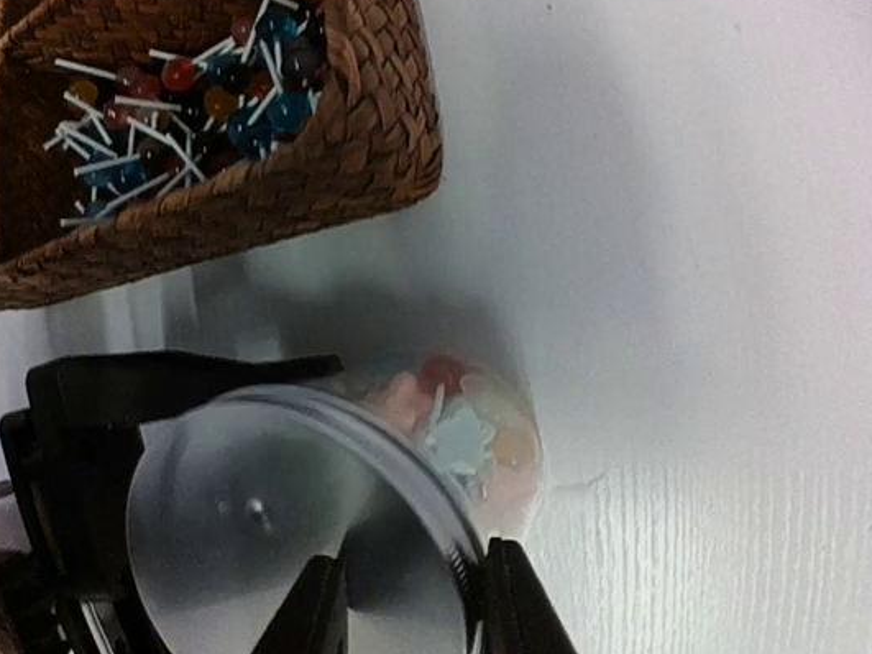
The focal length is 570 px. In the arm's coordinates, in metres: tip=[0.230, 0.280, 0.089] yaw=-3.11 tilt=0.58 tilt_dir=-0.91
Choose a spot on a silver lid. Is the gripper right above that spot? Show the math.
Silver lid: at (273, 539)
Going straight down, the gripper lands at: (397, 580)
Gap right in the image ≈ -0.026 m
Gap up in the image ≈ 0.004 m
Image right, in the arm's axes = (cos(yaw), sin(yaw)) = (cos(-3.11), sin(-3.11)) = (-1.000, -0.032)
Image up, in the arm's axes = (-sin(yaw), cos(yaw)) = (0.032, -1.000)
Move = gap right × image right + gap up × image up = -0.026 × (-1.000, -0.032) + 0.004 × (0.032, -1.000) = (0.026, -0.003) m
Goal = tip + move = (0.230, 0.280) + (0.026, -0.003) = (0.256, 0.277) m
Length of the move = √(0.026² + (-0.003)²) = 0.026 m
Lined up (within 0.02 m)? 0.026 ≥ 0.02, so no
